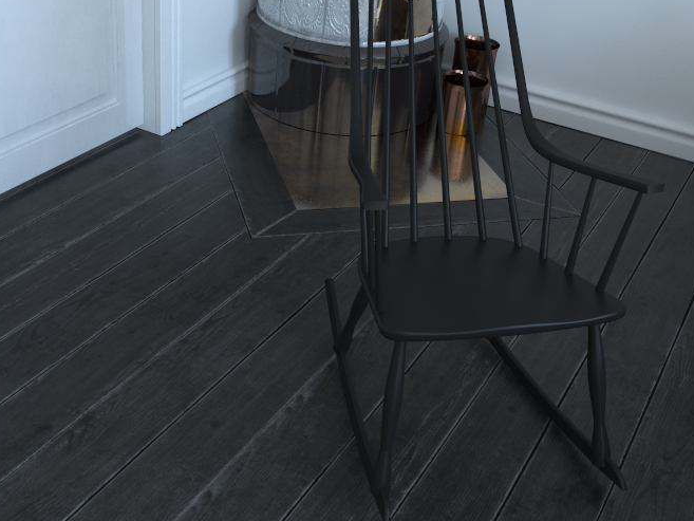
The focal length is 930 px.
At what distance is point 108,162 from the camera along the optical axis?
10.0ft

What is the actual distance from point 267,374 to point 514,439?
1.91ft

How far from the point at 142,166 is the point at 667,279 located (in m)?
1.67

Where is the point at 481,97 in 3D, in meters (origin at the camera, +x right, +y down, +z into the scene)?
(0.49, -0.60, 3.42)

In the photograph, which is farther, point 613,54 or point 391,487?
point 613,54

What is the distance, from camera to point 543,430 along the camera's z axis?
7.09 ft

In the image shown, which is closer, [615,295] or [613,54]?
[615,295]

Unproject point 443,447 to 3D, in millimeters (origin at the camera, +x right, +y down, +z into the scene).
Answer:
(208, 406, 2079)

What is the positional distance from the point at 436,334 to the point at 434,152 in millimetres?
1663

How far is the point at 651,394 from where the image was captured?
7.66ft

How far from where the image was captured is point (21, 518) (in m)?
1.80

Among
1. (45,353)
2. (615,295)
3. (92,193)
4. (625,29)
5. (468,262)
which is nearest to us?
(468,262)

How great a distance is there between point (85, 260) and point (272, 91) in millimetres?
1155

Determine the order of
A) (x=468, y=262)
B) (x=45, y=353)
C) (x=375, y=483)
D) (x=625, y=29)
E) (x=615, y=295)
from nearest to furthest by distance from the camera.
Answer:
(x=375, y=483) → (x=468, y=262) → (x=45, y=353) → (x=615, y=295) → (x=625, y=29)

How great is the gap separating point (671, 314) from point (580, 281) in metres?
0.73

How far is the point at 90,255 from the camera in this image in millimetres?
2577

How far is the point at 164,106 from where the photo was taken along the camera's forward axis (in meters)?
3.21

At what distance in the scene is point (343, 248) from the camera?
8.96ft

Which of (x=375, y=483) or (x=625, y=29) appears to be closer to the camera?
(x=375, y=483)

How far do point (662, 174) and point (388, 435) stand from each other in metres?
1.93

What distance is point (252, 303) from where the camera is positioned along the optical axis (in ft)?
8.06

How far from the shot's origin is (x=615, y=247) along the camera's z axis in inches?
75.1

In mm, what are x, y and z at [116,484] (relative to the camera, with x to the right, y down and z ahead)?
(-466, 452, 1892)
